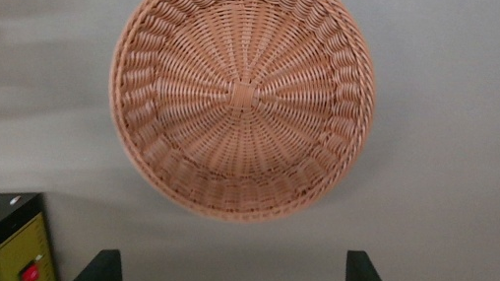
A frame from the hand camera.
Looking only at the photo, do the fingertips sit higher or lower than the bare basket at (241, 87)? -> Lower
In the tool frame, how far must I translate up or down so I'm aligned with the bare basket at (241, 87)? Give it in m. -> Up 0.058 m
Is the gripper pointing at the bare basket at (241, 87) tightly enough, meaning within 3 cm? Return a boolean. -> False
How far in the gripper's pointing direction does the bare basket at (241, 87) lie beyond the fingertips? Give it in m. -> About 0.313 m
